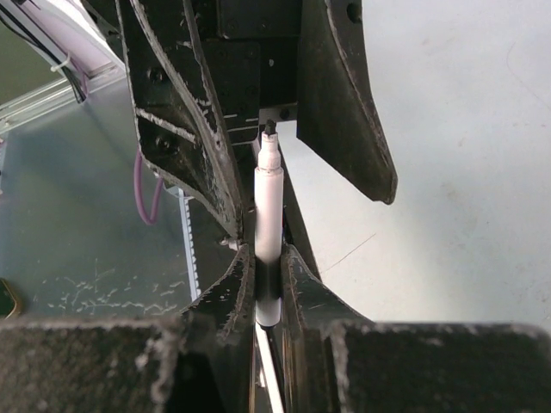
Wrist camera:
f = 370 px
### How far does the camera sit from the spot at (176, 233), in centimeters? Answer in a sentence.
The camera sees the spot at (176, 233) at a depth of 49.0 cm.

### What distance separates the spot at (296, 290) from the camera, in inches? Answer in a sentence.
The spot at (296, 290) is at a depth of 3.7 in.

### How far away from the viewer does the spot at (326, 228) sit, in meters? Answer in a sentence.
The distance from the camera to the spot at (326, 228) is 0.438 m.

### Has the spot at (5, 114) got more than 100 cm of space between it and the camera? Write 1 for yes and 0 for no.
0

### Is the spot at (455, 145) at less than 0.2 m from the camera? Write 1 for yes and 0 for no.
0

